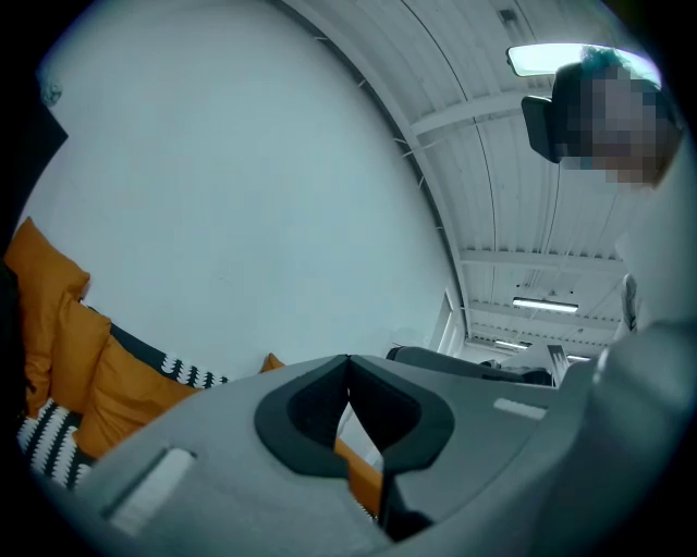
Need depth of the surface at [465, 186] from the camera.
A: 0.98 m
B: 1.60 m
B
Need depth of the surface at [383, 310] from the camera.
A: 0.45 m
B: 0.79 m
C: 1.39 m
C
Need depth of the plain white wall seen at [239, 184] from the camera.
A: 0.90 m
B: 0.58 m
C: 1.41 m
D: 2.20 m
B
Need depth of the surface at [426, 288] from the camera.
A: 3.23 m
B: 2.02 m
B
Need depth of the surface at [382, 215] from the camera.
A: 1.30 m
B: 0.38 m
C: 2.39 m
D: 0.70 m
A
